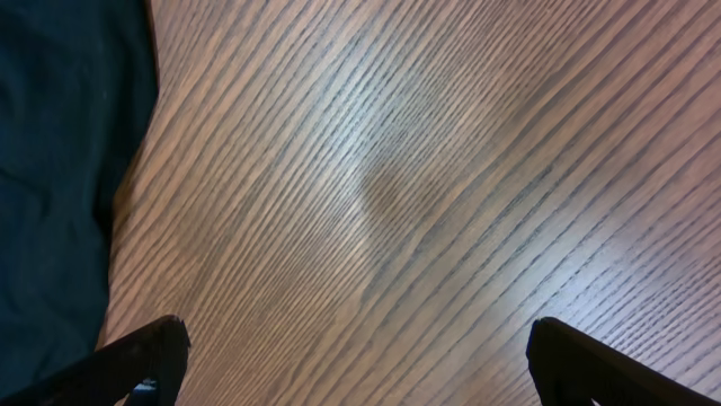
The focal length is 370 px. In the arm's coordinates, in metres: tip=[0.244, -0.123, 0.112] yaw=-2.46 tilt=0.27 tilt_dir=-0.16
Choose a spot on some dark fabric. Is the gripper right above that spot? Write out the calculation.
Dark fabric: pixel (79, 85)
Where the gripper would land: (397, 215)
Offset right in the picture ≈ -0.208 m
Offset up in the picture ≈ 0.076 m
Picture right, in the arm's axes = (cos(yaw), sin(yaw)) = (cos(-2.46), sin(-2.46)) = (-0.777, -0.630)
Picture up, in the arm's axes = (-sin(yaw), cos(yaw)) = (0.630, -0.777)
Move = offset right * picture right + offset up * picture up = -0.208 * (-0.777, -0.630) + 0.076 * (0.630, -0.777) = (0.209, 0.072) m
Target = tip + move = (0.244, -0.123) + (0.209, 0.072) = (0.453, -0.051) m
Distance to move = sqrt(0.209^2 + 0.072^2) = 0.221 m
Lined up (within 0.02 m)? 0.221 >= 0.02, so no
